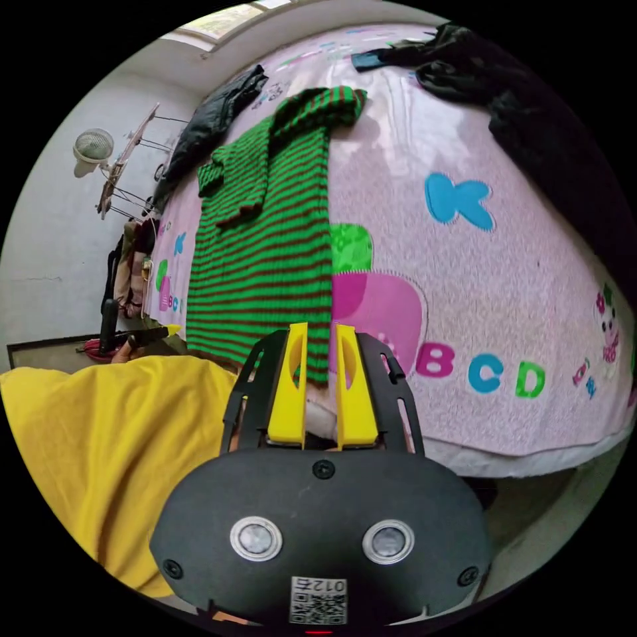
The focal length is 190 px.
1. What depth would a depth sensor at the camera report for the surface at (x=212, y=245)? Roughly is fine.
0.31 m.
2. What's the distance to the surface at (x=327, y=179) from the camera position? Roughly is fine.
0.20 m.
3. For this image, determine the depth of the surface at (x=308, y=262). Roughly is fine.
0.20 m.
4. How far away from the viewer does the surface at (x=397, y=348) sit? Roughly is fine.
0.17 m.
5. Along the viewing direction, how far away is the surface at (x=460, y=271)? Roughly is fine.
0.14 m.
